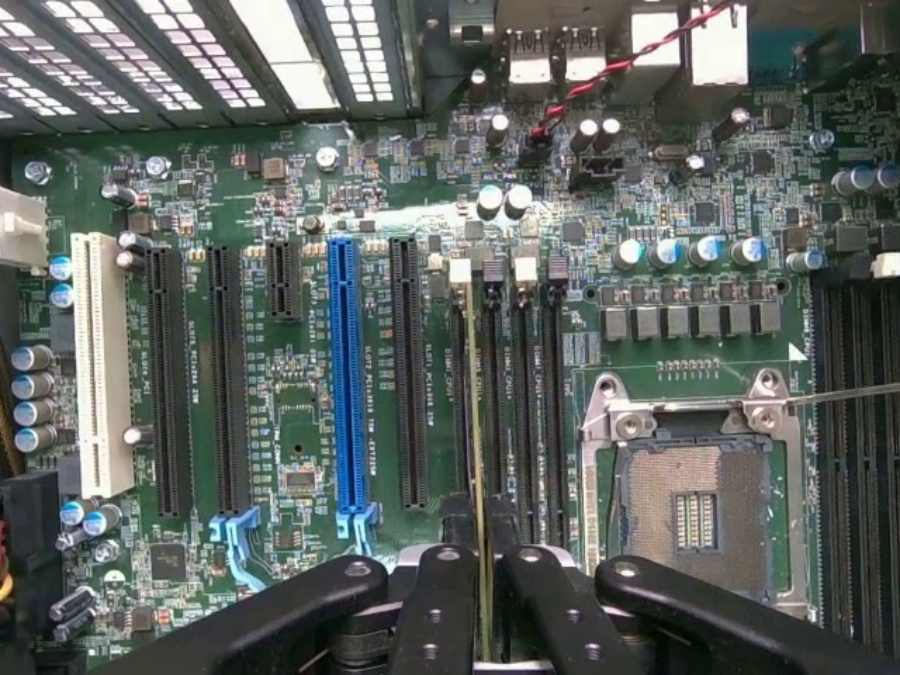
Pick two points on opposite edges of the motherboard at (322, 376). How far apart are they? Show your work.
Real size ~ 26.8 cm
Opposite edges: (30, 394), (813, 348)
Apparent size = sqrt((813 - 30)**2 + (394 - 348)**2) = 784 px
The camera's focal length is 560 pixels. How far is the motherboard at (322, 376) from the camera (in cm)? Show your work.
Depth = focal length * real size / apparent size = 560 * 26.8 / 784 = 19.1 cm
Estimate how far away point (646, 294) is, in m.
0.190
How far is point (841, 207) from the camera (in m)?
0.191
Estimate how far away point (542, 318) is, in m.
0.189
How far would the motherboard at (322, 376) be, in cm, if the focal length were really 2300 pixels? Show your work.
Depth = focal length * real size / apparent size = 2300 * 26.8 / 784 = 78.6 cm
